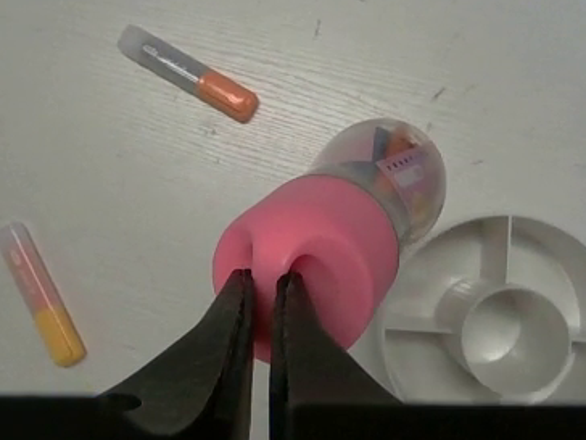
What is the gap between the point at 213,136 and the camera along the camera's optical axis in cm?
49.4

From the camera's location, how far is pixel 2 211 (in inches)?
19.73

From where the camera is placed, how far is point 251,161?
49.1 cm

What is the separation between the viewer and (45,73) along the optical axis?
0.504 metres

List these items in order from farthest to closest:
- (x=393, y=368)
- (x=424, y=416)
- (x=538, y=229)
(x=393, y=368) > (x=538, y=229) > (x=424, y=416)

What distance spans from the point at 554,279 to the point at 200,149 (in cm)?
28.1

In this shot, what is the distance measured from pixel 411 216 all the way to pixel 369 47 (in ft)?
1.048

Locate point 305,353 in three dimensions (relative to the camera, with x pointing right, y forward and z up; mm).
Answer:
(2, 94, -20)

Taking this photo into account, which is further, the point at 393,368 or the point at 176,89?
the point at 176,89

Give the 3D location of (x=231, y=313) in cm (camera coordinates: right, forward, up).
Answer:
(-1.1, 11.2, -1.7)

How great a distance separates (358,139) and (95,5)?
1.194 ft

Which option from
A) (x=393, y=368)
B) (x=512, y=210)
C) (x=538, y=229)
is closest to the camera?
(x=538, y=229)

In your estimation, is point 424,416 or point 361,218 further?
point 361,218

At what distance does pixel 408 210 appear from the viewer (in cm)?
19.5

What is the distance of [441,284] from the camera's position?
445 mm

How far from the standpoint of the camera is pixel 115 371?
491 millimetres

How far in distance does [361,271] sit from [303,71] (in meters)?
0.366

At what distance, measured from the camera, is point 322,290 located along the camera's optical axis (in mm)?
149

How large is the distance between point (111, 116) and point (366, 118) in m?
0.200

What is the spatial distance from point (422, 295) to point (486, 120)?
0.147 m

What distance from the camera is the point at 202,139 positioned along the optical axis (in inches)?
19.45

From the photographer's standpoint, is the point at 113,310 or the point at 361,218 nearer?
the point at 361,218

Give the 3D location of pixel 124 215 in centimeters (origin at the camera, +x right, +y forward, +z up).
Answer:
(-13.2, 49.5, 0.4)
